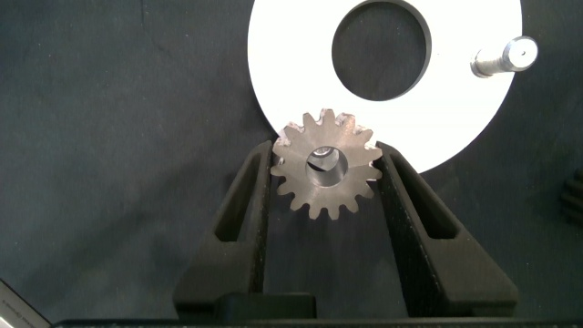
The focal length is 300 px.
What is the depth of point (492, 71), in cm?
13.7
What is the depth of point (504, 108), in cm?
15.9
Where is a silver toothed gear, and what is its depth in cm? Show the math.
Pixel: (334, 145)
Opposite edges: (324, 206), (328, 109)
Span in the image = sqrt((328 - 324)^2 + (206 - 109)^2) = 97 px
True span ≈ 3.6 cm
Depth = focal length * true span / span in the image = 300 * 3.6 / 97 = 11.1 cm
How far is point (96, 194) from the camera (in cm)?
18.6
